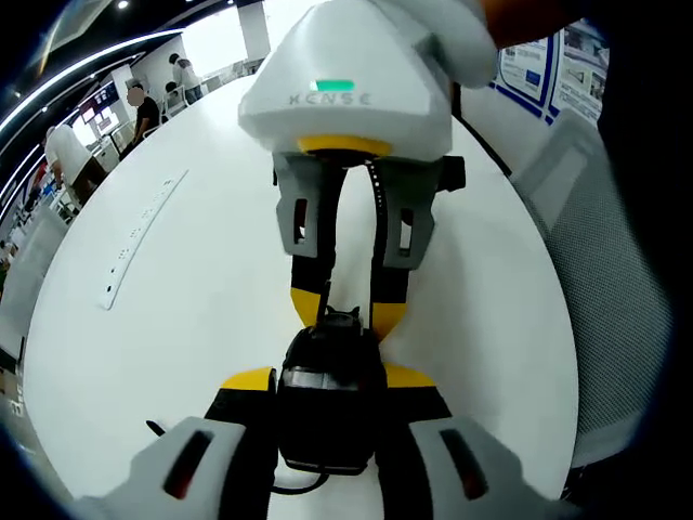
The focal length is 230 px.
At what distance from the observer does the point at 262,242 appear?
237mm

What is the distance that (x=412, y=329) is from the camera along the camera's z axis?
175 millimetres

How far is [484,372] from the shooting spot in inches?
5.75

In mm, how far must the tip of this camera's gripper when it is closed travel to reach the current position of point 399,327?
77

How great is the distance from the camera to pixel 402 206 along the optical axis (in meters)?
0.114

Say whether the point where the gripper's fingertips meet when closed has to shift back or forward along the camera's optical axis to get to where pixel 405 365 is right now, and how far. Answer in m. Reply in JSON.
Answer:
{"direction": "forward", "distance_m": 0.043}

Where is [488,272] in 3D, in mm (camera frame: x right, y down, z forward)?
(157, 9, 198)

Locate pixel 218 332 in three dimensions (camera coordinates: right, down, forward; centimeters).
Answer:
(-10.8, 6.2, 18.1)

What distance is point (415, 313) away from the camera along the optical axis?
18.2 centimetres

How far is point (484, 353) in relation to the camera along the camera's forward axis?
0.509ft

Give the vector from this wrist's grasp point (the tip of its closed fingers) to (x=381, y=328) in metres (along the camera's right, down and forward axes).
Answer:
(0.027, -0.015, 0.033)

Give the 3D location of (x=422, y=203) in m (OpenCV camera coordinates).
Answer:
(0.045, -0.032, 0.112)

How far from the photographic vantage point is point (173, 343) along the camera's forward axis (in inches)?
6.83

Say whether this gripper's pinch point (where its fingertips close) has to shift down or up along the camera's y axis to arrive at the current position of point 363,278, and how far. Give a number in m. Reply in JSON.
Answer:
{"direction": "up", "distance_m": 0.045}

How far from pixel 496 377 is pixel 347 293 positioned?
15.6 centimetres

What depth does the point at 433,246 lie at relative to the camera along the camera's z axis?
0.723 feet

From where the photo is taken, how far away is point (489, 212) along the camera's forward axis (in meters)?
0.246

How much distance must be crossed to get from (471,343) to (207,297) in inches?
9.87

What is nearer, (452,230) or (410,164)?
(410,164)

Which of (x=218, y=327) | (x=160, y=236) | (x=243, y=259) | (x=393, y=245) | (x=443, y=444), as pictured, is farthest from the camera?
(x=160, y=236)

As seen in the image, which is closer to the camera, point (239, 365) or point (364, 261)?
point (239, 365)

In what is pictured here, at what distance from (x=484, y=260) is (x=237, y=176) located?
1.185ft

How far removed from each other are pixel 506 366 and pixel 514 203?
244 mm

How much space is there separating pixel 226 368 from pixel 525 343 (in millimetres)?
274

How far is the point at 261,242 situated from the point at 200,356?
135 millimetres

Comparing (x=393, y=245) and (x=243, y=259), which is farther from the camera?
(x=243, y=259)

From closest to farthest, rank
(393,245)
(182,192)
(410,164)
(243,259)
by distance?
1. (410,164)
2. (393,245)
3. (243,259)
4. (182,192)
